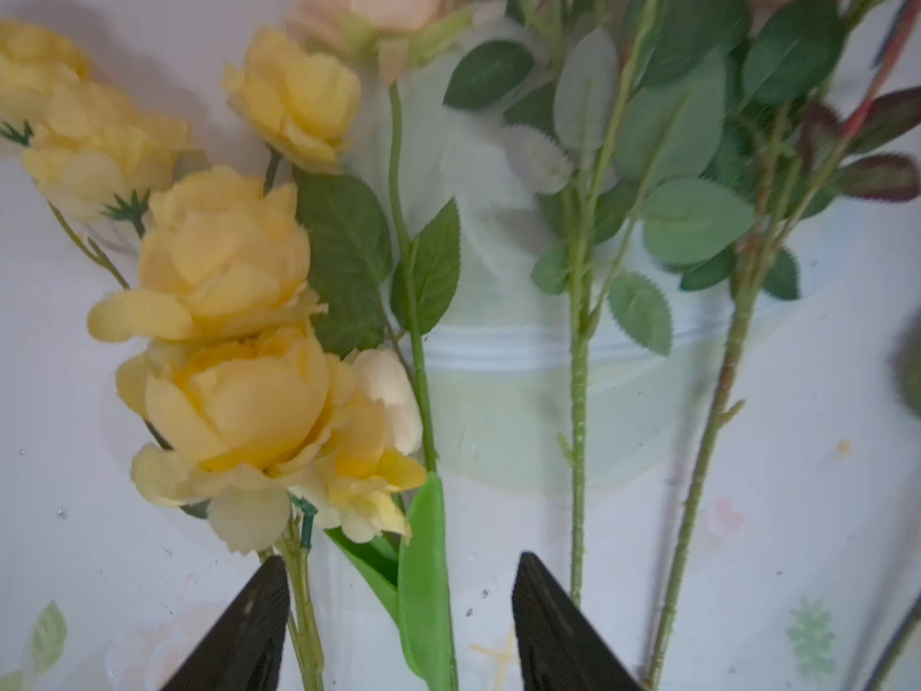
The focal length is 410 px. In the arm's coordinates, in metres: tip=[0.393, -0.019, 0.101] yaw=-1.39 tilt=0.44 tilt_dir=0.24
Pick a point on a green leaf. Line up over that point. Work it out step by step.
Green leaf: at (424, 583)
Going straight down, the gripper lands at: (409, 510)
Gap right in the image ~ 0.006 m
Gap up in the image ~ -0.041 m
Image right, in the arm's axes = (cos(yaw), sin(yaw)) = (cos(-1.39), sin(-1.39)) = (0.180, -0.984)
Image up, in the arm's axes = (-sin(yaw), cos(yaw)) = (0.984, 0.180)
Move = gap right * image right + gap up * image up = 0.006 * (0.180, -0.984) + (-0.041) * (0.984, 0.180) = (-0.039, -0.013) m
New position = tip + move = (0.393, -0.019) + (-0.039, -0.013) = (0.354, -0.032) m
Distance to move = sqrt((-0.039)**2 + (-0.013)**2) = 0.041 m
Already lined up (within 0.02 m)? 0.041 >= 0.02, so no
